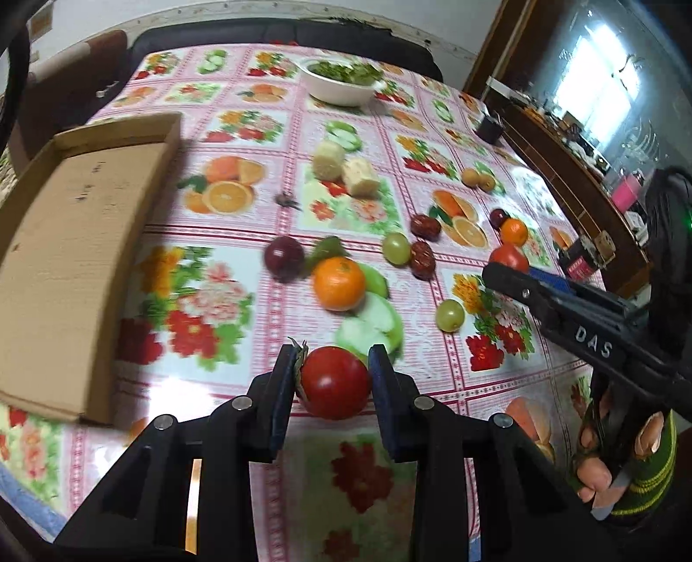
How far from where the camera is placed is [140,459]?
0.044 m

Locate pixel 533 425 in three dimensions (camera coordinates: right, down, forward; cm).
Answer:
(15.8, 11.9, 15.9)

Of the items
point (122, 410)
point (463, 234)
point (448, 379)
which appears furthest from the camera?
point (463, 234)

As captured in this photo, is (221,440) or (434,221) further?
(434,221)

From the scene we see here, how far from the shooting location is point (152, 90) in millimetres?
289

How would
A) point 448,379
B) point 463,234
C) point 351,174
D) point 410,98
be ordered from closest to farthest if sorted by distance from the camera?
point 448,379 < point 351,174 < point 463,234 < point 410,98

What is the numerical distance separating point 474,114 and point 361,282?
654 millimetres

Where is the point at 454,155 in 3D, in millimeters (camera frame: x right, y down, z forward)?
(174, -200, 370)

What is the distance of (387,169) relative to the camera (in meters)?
0.291

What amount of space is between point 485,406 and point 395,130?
0.375 m

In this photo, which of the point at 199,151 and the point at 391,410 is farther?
the point at 199,151

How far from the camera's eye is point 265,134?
272 millimetres

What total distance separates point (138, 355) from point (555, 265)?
0.467 meters

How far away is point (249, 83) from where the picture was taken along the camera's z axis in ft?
1.144

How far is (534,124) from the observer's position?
804mm

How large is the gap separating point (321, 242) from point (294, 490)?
0.488 feet

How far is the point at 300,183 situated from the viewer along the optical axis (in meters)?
0.239

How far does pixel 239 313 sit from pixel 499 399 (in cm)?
19.8

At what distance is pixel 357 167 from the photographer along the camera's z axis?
0.229 metres

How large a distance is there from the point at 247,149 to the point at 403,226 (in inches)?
7.19

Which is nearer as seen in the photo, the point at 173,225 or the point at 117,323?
the point at 117,323

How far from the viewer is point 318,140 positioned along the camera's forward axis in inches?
11.40

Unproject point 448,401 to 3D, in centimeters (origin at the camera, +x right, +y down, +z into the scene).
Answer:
(6.9, 8.0, 15.8)
